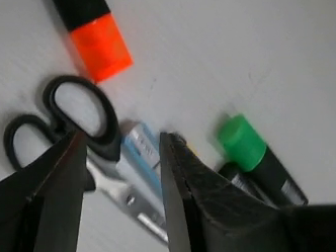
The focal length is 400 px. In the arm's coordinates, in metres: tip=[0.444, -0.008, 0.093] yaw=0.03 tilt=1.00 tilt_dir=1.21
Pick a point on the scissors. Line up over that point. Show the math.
Scissors: pixel (107, 142)
Spot straight below the gripper: (55, 128)
Offset right in the image ≈ 0.030 m
Offset up in the image ≈ -0.009 m
Image right, in the arm's axes = (cos(yaw), sin(yaw)) = (cos(0.03), sin(0.03)) = (1.000, 0.030)
Image up, in the arm's axes = (-sin(yaw), cos(yaw)) = (-0.030, 1.000)
Move = offset right × image right + offset up × image up = 0.030 × (1.000, 0.030) + (-0.009) × (-0.030, 1.000) = (0.030, -0.008) m
New position = tip + move = (0.444, -0.008) + (0.030, -0.008) = (0.474, -0.016) m
Length of the move = √(0.030² + (-0.008)²) = 0.031 m
Lined up to begin with (within 0.02 m)? 0.031 ≥ 0.02, so no
